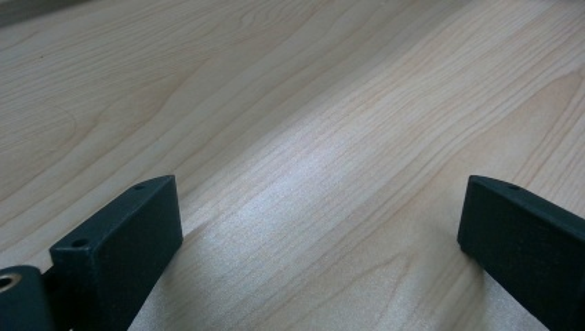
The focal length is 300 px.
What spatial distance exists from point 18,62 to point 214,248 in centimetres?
20.1

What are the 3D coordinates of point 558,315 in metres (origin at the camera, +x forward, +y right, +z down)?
(0.069, 0.061, 0.035)

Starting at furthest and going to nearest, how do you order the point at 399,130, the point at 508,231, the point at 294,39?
1. the point at 294,39
2. the point at 399,130
3. the point at 508,231

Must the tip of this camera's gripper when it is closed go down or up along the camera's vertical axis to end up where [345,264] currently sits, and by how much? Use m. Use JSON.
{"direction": "down", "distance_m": 0.032}

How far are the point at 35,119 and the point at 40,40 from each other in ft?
0.317

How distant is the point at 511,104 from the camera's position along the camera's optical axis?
0.564 feet

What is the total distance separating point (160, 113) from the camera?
16.6 cm

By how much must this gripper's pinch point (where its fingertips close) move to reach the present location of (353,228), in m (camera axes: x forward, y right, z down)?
(0.014, 0.017, 0.019)

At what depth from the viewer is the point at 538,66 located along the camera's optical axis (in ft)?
0.634

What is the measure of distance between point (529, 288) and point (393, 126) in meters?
0.102

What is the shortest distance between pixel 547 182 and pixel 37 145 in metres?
0.250

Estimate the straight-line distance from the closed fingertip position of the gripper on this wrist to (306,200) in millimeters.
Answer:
22

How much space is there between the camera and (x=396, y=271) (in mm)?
118

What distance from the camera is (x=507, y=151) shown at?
0.151 meters

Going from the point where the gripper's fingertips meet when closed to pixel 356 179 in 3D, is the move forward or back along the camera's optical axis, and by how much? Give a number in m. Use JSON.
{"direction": "forward", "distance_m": 0.028}

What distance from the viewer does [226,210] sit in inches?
5.11

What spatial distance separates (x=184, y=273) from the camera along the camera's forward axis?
0.101m

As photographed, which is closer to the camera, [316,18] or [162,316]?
[162,316]

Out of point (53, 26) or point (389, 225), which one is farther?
point (53, 26)

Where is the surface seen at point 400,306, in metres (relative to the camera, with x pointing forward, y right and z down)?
(0.110, 0.040, 0.052)

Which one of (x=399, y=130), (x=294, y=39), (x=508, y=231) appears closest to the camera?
(x=508, y=231)

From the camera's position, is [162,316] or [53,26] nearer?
[162,316]

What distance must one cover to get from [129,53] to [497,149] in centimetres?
23.6

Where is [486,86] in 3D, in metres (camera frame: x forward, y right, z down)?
(0.183, 0.119, -0.049)

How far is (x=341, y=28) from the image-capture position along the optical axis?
0.227 meters

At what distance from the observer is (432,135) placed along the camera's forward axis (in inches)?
6.28

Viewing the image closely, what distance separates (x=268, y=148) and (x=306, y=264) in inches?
2.41
